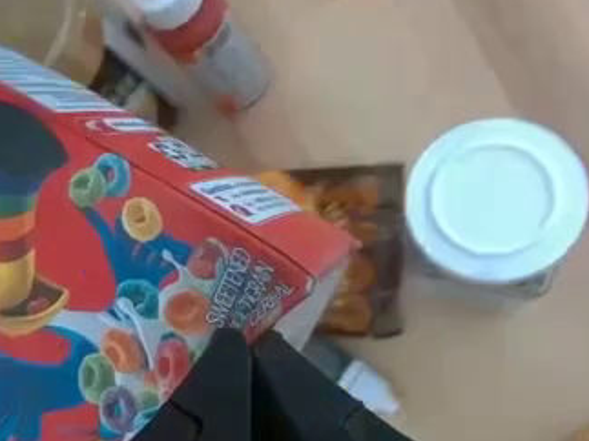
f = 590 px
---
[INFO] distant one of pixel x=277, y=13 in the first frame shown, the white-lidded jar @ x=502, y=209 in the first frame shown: pixel x=277, y=13 in the first frame shown
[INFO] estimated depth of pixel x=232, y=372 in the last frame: 3.3 inches
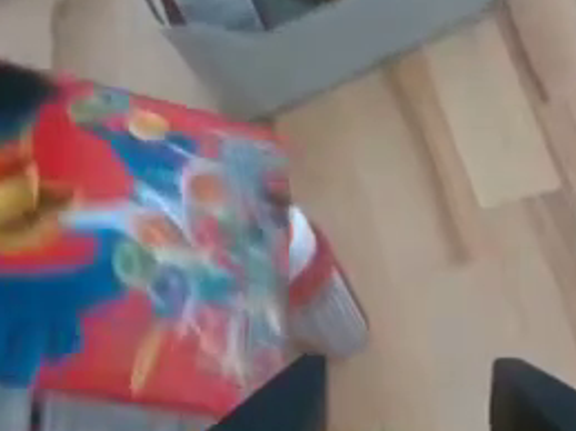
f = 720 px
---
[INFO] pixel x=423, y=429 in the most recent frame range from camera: 12.0 inches
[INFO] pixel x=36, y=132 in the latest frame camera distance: 6.1 inches
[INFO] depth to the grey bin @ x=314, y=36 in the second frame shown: 15.2 inches
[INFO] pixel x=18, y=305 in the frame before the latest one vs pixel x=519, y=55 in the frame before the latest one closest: pixel x=18, y=305 in the frame before the latest one
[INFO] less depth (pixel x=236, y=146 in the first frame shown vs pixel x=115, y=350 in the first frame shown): pixel x=115, y=350 in the first frame shown
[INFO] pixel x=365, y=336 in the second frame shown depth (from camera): 13.1 inches
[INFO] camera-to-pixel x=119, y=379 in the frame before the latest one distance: 4.4 inches
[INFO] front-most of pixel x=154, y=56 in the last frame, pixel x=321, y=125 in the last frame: pixel x=321, y=125 in the last frame
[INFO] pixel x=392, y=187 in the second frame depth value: 14.7 inches
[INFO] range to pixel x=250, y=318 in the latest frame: 5.7 inches
